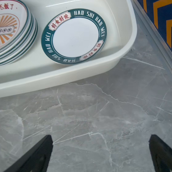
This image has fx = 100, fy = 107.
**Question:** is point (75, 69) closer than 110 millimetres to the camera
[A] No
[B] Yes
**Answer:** A

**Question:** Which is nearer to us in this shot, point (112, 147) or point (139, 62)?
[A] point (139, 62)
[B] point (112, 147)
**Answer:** B

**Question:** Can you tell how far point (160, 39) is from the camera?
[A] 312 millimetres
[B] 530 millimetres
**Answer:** A

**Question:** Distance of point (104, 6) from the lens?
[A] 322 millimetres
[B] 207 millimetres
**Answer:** A

